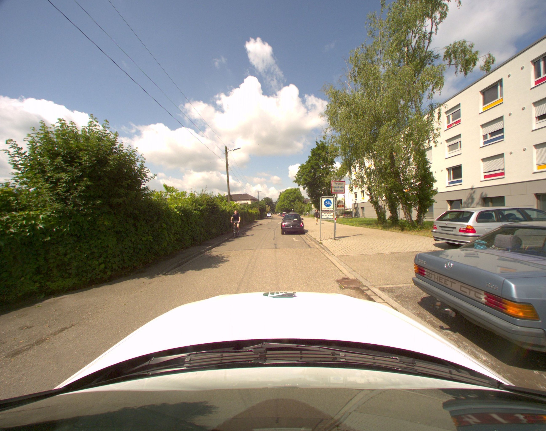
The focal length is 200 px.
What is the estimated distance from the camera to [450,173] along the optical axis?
2058cm

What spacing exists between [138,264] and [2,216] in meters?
2.77

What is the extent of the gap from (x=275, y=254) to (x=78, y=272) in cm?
517

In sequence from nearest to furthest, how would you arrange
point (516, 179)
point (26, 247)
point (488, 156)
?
point (26, 247), point (516, 179), point (488, 156)

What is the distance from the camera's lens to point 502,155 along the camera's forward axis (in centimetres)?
1571

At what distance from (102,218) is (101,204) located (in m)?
0.34

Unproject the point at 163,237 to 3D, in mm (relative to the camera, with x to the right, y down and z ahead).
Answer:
(-4037, 824, 7275)

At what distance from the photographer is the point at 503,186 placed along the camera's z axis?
1548cm

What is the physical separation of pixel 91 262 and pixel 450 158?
2706cm

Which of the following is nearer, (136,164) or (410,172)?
(136,164)

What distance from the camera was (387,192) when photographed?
12.1 meters

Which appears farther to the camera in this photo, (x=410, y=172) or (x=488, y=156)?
(x=488, y=156)

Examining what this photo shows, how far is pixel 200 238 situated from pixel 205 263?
4710 millimetres

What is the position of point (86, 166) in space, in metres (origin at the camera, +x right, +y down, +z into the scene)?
(-4.06, -1.01, 4.36)

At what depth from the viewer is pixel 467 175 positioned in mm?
18373

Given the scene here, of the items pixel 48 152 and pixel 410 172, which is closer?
pixel 48 152

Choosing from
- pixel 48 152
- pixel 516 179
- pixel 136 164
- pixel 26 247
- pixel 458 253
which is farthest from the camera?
pixel 516 179

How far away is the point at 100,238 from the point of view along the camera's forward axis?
474 centimetres

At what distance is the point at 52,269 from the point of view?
13.8 feet

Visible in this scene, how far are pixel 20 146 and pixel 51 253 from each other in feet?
7.08

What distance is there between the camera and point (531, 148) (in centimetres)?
1378

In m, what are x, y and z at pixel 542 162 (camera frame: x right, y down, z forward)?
(17.41, -3.37, 13.41)

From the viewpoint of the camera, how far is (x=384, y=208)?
17.0 m
